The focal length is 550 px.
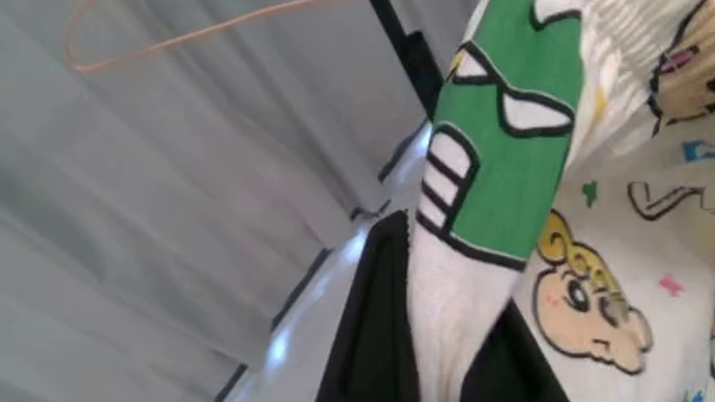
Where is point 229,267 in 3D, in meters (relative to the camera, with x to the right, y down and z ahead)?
(-0.320, 0.167, 1.385)

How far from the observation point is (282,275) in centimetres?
147.6

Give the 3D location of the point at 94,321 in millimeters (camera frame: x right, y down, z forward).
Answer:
(-568, 261, 1185)

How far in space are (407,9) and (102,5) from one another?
0.816m

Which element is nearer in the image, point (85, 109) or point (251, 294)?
point (85, 109)

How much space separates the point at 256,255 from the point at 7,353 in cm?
57.7

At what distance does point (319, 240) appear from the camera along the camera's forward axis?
1.506 m

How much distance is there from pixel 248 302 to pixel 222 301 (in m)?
0.076

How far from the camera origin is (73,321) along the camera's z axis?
3.787ft

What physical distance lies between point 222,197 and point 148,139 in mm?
228

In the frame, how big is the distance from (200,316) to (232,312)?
3.46 inches

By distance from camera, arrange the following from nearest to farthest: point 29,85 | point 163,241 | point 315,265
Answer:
point 29,85 → point 163,241 → point 315,265

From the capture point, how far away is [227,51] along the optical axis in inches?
48.08

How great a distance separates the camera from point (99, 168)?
1.147 m

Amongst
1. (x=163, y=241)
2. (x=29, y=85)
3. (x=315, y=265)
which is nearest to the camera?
(x=29, y=85)

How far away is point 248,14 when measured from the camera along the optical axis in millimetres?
1218

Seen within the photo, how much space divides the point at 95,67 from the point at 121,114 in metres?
0.108

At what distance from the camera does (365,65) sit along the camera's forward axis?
59.98 inches

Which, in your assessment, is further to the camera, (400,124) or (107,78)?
(400,124)

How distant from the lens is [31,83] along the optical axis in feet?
3.384

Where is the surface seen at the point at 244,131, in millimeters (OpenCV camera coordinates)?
(-264, -161, 1324)

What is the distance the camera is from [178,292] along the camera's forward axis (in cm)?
129.1

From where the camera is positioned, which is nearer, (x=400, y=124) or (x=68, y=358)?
(x=68, y=358)
